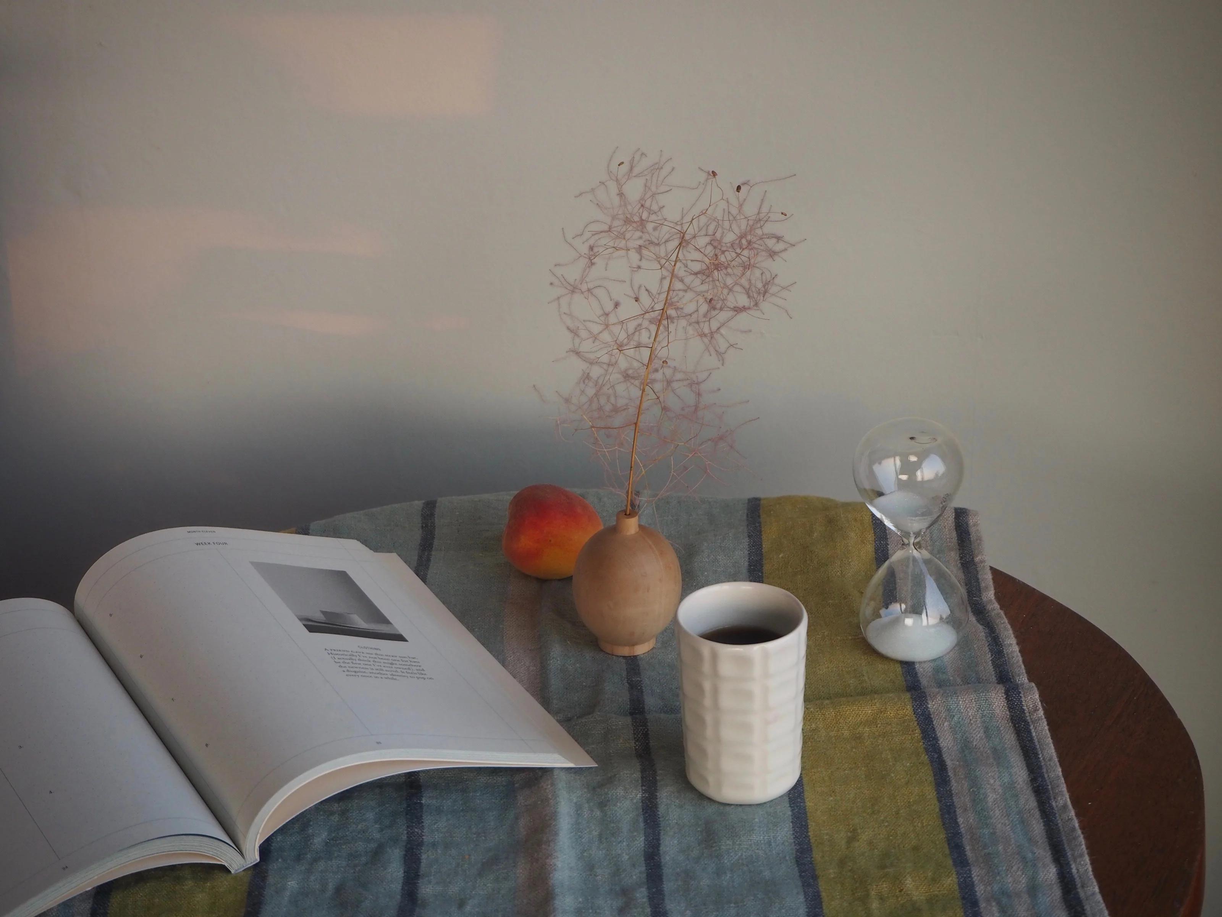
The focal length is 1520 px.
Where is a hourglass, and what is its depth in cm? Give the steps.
Position in the image: (909, 510)
Endpoints: (907, 417), (917, 661)
Size in pixels = sqrt((917 - 907)**2 + (661 - 417)**2) = 244 px
Actual size ~ 14.1 cm
Depth = focal length * actual size / size in pixels = 1520 * 14.1 / 244 = 87.8 cm
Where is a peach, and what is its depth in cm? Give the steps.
Position in the image: (548, 531)
Endpoints: (518, 569), (574, 494)
Size in pixels = sqrt((574 - 518)**2 + (569 - 494)**2) = 94 px
Actual size ~ 6.0 cm
Depth = focal length * actual size / size in pixels = 1520 * 6.0 / 94 = 97.0 cm
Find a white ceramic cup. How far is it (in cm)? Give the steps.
Position in the image: (741, 691)
Endpoints: (741, 584), (743, 801)
Size in pixels = sqrt((743 - 741)**2 + (801 - 584)**2) = 217 px
Actual size ~ 11.0 cm
Depth = focal length * actual size / size in pixels = 1520 * 11.0 / 217 = 77.1 cm
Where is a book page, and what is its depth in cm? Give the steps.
Position in the image: (297, 664)
Endpoints: (77, 605), (583, 752)
Size in pixels = sqrt((583 - 77)**2 + (752 - 605)**2) = 527 px
Actual size ~ 28.6 cm
Depth = focal length * actual size / size in pixels = 1520 * 28.6 / 527 = 82.5 cm
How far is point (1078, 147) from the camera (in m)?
1.074
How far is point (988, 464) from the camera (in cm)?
120.2
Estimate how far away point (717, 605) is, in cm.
78.9
